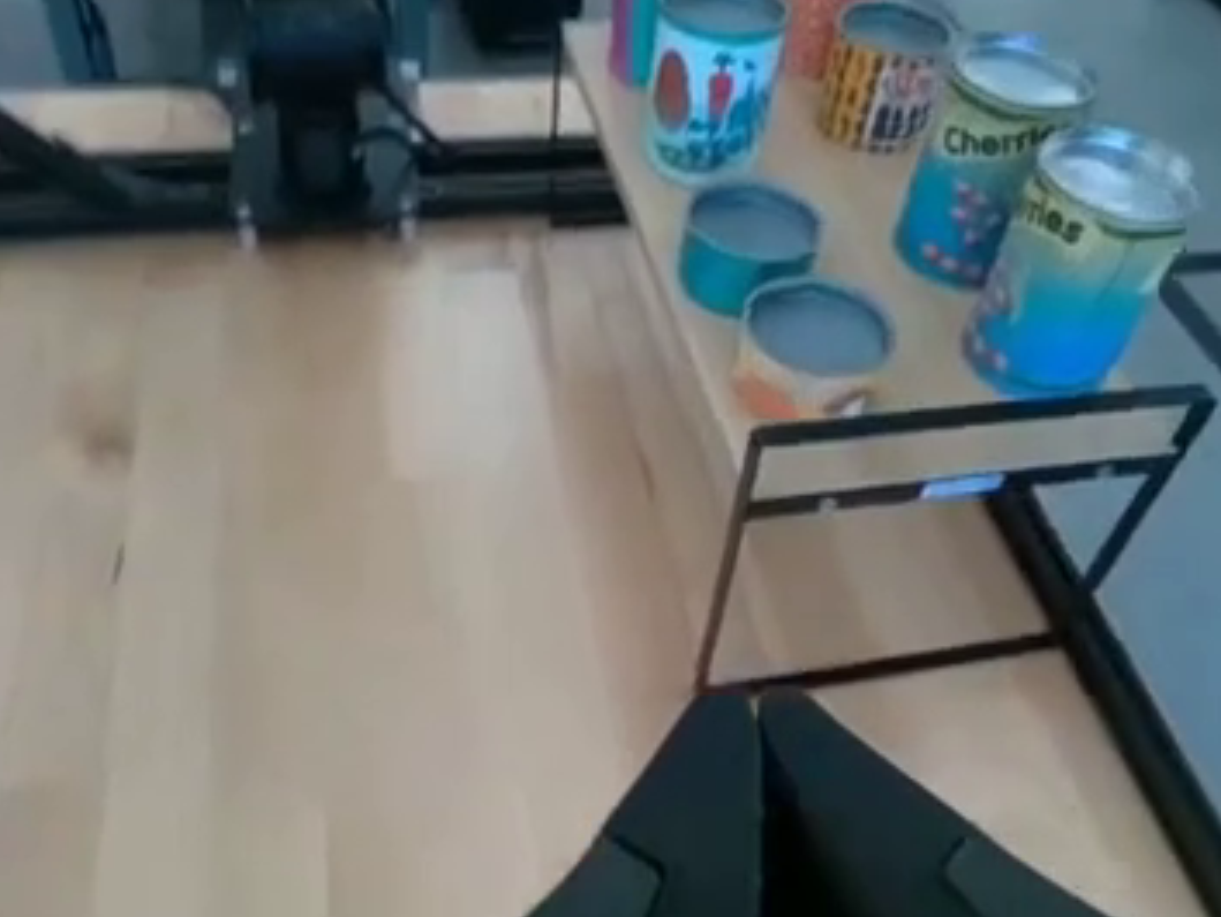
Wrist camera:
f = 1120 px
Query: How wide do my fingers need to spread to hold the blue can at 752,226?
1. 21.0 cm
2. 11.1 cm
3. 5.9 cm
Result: 3.
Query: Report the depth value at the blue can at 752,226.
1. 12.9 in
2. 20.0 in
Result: 2.
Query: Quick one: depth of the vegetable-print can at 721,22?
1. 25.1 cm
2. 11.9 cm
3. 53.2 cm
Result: 3.
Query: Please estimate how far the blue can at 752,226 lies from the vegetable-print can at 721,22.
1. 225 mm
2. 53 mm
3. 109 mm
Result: 3.
